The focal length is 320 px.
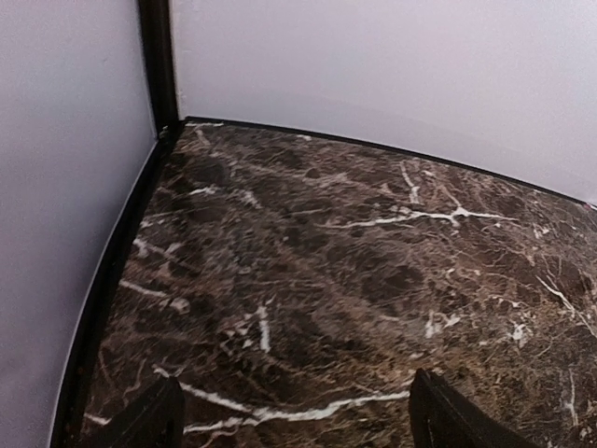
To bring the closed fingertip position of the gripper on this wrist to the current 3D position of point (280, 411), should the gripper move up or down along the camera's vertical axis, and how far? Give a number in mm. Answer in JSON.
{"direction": "down", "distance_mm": 83}

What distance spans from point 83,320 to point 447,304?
355 mm

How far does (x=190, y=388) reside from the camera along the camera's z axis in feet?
0.687

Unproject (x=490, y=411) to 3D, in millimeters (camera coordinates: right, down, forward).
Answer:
(180, 168, 217)

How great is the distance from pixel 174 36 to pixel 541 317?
54.7cm

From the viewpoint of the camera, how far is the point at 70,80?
19.9cm

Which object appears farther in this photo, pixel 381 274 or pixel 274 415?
pixel 381 274

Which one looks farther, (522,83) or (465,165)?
(465,165)

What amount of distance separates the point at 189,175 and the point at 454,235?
30.1 centimetres

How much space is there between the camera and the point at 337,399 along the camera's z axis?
0.219 m

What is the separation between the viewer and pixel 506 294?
0.292 metres

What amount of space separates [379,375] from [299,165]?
236mm

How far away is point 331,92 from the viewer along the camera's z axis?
381 mm

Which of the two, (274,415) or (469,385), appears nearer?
(274,415)

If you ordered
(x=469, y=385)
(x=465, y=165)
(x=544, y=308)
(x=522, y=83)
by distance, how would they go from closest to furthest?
(x=469, y=385) < (x=544, y=308) < (x=522, y=83) < (x=465, y=165)

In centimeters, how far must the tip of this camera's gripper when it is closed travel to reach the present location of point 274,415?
14.3

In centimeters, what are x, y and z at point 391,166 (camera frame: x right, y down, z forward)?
(12.5, -7.3, 38.3)

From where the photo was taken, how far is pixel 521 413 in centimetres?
21.5

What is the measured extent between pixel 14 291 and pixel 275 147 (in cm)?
30.9

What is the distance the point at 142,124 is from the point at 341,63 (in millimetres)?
257

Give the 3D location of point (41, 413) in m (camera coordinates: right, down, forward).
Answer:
(-0.211, 0.159, 0.180)

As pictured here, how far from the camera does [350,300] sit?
0.271 metres

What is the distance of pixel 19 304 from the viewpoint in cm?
17.0

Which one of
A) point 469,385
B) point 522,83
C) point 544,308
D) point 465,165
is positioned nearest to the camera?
point 469,385

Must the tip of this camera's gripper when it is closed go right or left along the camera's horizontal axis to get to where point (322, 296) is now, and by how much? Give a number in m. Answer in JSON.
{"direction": "right", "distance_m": 0.025}

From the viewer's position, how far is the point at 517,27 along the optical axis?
0.865ft

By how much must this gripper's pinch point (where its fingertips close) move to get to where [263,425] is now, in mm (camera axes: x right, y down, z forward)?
(-22, 91, 109)
